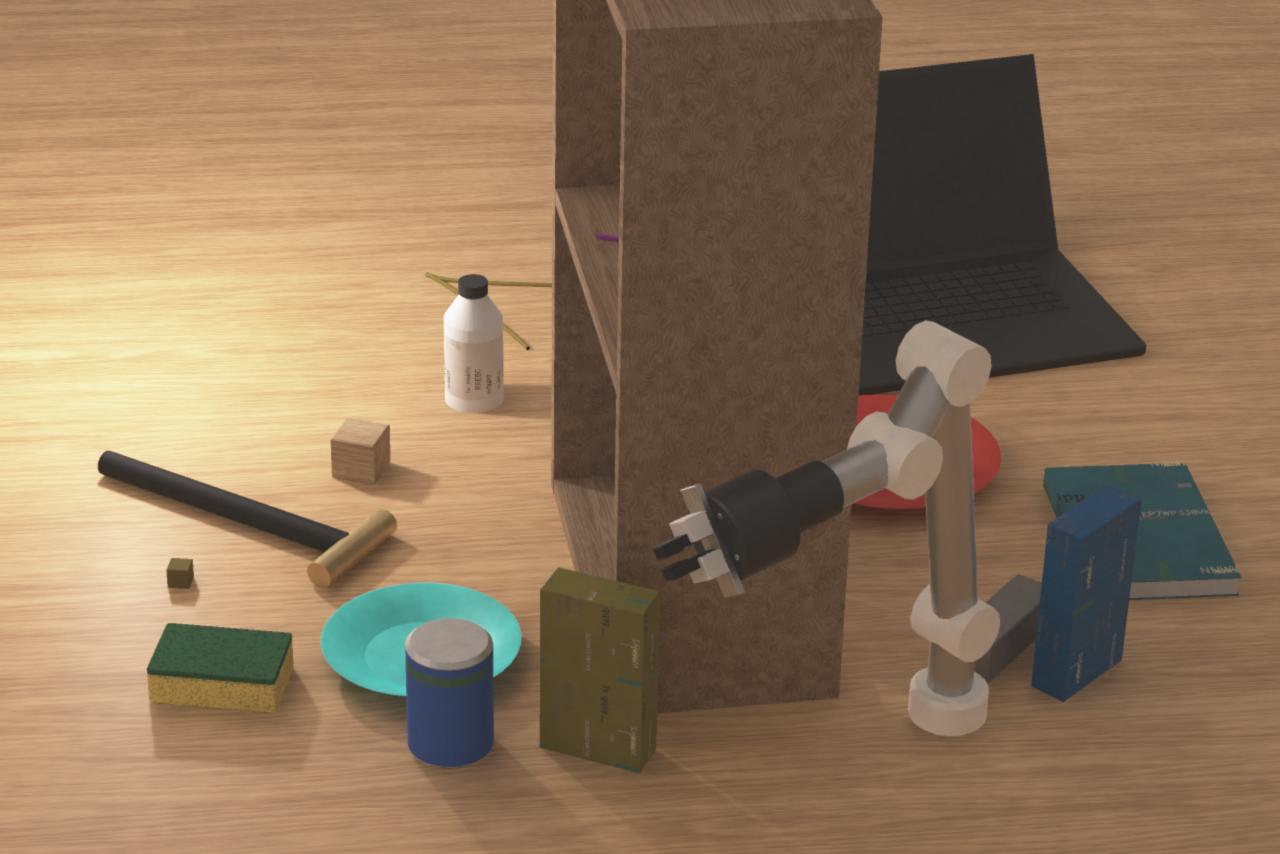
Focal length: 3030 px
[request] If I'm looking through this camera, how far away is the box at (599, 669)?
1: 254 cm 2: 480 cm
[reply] 1
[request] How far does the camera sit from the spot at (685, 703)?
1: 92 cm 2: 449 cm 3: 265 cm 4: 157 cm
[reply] 3
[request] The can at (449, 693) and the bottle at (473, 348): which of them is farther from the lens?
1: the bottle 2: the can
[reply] 1
